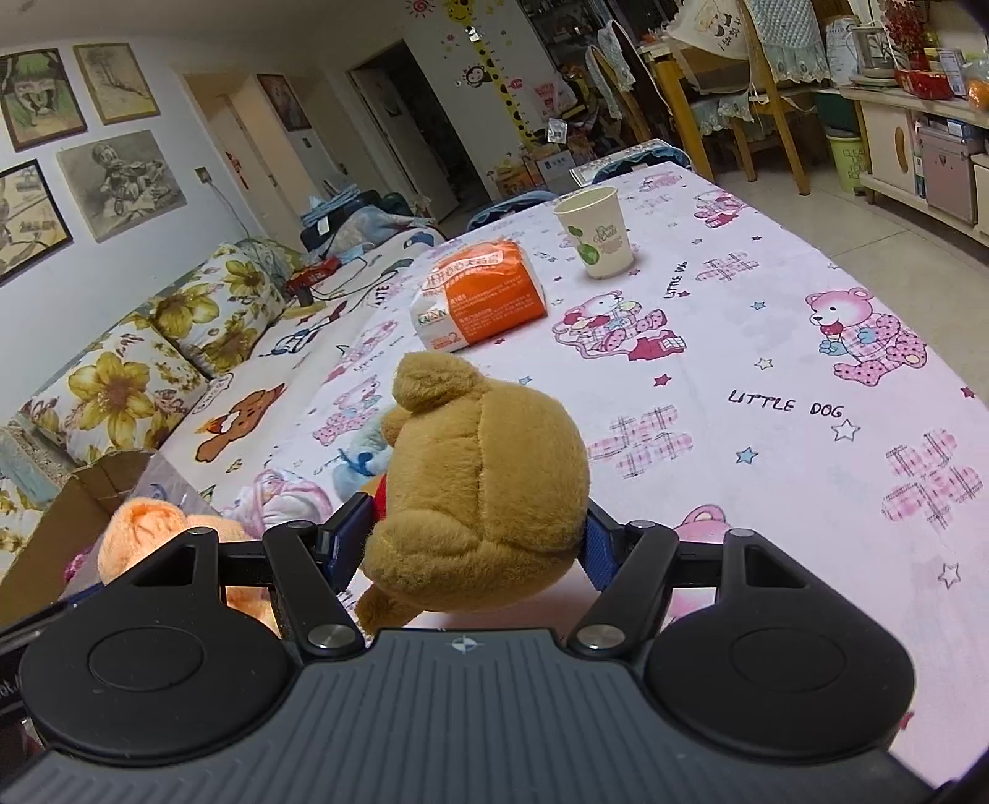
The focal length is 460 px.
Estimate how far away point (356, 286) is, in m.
1.364
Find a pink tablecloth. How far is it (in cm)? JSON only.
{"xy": [773, 347], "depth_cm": 22.3}
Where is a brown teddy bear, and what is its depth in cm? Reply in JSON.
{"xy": [489, 489], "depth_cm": 10.5}
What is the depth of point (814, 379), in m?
0.188
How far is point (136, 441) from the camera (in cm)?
83.4
